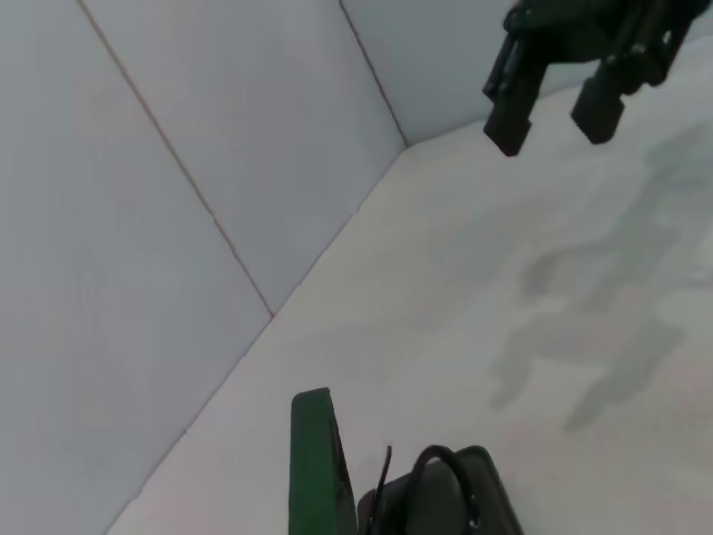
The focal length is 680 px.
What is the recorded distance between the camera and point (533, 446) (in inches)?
11.90

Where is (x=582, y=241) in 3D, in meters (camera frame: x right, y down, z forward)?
(0.150, -0.019, 0.440)

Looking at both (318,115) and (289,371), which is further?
(318,115)

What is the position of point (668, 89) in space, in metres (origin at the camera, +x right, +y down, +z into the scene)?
(0.278, -0.158, 0.596)

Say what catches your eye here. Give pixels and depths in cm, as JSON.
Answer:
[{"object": "thin dark temple", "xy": [384, 474], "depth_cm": 32.4}]

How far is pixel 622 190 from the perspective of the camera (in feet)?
1.562

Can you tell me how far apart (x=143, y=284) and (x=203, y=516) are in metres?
0.161

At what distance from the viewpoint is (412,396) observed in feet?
1.245

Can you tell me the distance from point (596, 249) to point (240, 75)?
0.346m

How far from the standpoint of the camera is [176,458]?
440mm

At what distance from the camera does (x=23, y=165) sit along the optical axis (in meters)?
0.406

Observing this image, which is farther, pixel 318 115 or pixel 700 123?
pixel 318 115

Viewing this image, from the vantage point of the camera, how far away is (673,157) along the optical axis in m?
0.481

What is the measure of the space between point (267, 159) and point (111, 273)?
210 mm

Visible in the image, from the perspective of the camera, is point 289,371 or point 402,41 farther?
point 402,41

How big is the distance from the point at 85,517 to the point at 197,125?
11.72 inches

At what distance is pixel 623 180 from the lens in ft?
1.604

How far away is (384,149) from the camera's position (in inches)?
31.59
